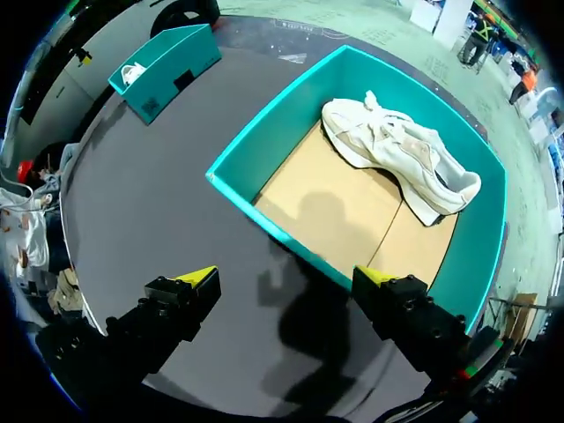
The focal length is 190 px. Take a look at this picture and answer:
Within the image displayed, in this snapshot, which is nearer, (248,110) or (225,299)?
(225,299)

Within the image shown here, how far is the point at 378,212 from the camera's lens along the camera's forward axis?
0.915 ft

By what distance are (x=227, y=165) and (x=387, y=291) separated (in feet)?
0.566

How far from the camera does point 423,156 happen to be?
18.4 centimetres

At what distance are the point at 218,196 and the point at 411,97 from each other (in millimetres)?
370

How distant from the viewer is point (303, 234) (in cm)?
28.1

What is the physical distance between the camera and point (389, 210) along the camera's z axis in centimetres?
27.8

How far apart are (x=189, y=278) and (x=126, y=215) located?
0.402 m

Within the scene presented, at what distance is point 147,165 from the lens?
0.351 m

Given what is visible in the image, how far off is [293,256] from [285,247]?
1.9cm

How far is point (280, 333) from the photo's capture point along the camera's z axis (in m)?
0.247

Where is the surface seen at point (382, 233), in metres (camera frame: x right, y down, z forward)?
(0.153, 0.050, 0.270)

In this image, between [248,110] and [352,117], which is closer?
[352,117]

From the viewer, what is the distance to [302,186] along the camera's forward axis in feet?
0.986

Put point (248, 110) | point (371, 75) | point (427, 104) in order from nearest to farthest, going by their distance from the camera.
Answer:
point (427, 104)
point (371, 75)
point (248, 110)

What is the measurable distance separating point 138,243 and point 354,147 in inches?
18.04

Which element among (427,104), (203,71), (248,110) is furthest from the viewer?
(203,71)

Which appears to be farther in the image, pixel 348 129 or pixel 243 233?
pixel 243 233

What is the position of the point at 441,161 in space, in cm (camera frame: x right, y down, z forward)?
(25.0, -6.7, 22.0)

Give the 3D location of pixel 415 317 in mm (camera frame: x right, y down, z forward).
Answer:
(51, 46, 50)

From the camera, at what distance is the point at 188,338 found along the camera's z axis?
6.4 centimetres

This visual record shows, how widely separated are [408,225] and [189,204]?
392mm

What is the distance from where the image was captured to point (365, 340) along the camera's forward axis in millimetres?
230
